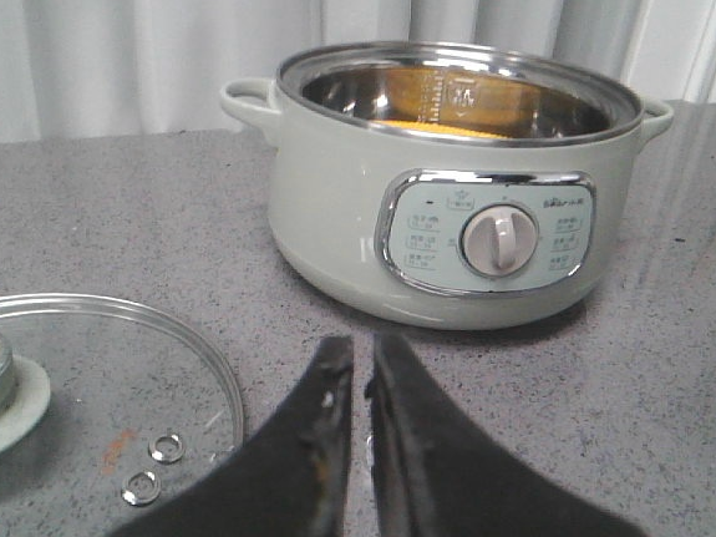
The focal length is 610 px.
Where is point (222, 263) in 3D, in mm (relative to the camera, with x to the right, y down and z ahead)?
(-101, -4, 456)

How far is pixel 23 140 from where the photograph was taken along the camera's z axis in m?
0.628

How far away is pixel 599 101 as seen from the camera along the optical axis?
41.9 cm

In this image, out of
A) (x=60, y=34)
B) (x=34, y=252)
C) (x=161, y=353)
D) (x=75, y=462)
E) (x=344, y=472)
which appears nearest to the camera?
(x=344, y=472)

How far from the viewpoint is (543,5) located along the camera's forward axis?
0.751 m

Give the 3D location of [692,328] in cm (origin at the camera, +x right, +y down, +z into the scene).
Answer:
(22.6, 4.0, 42.0)

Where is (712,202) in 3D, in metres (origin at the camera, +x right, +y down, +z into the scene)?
(0.343, -0.064, 0.595)

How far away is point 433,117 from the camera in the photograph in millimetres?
512

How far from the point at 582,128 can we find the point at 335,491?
1.366 ft

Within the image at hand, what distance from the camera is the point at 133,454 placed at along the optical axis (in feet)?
1.005

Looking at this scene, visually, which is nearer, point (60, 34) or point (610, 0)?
point (60, 34)

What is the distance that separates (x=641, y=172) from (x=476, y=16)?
0.869 ft

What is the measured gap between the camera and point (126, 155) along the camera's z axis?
0.619m

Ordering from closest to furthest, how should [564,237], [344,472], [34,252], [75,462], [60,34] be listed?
[344,472] → [75,462] → [564,237] → [34,252] → [60,34]

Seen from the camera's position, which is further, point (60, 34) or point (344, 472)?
point (60, 34)

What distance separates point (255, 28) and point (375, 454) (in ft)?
1.992

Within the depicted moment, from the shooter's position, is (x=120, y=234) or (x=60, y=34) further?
(x=60, y=34)

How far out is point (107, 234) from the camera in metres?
0.483

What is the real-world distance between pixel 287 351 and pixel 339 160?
12.0cm

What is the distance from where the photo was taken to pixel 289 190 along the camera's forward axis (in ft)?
1.271

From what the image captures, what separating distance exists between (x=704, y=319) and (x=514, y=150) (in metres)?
0.219

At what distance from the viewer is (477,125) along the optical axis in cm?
50.7

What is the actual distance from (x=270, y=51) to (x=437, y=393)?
62.2 cm
